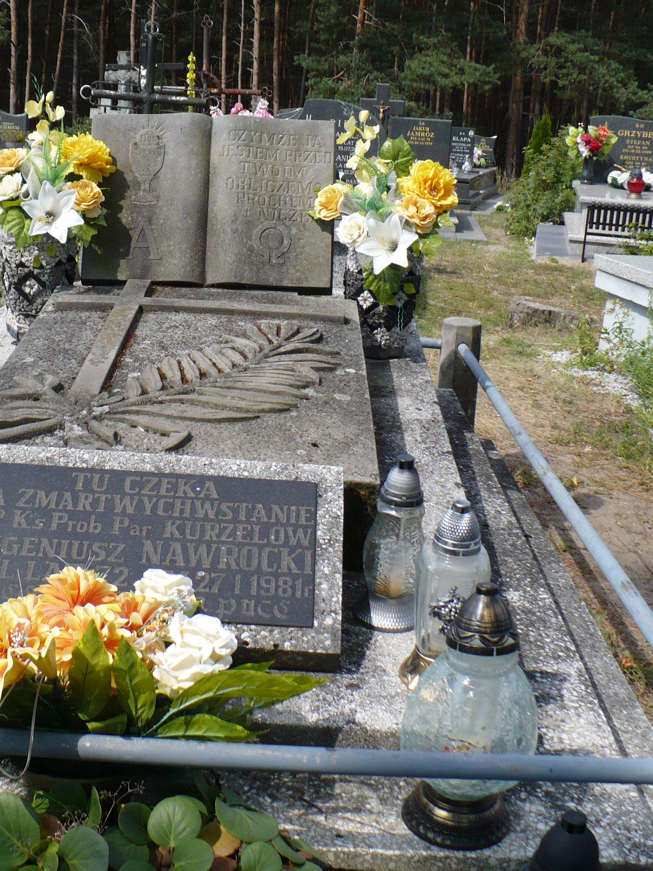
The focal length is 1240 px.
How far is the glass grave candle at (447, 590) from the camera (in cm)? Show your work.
Endpoints: (466, 499), (409, 688)
True size ≈ 31.0 cm
Size in pixels = √((466 - 409)² + (688 - 499)²) = 197 px
Depth = focal length × true size / size in pixels = 1240 × 31.0 / 197 = 195.1 cm
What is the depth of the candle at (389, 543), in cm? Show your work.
Endpoints: (402, 454), (382, 630)
True size ≈ 29.1 cm
Size in pixels = √((402 - 382)² + (630 - 454)²) = 177 px
Depth = focal length × true size / size in pixels = 1240 × 29.1 / 177 = 203.9 cm
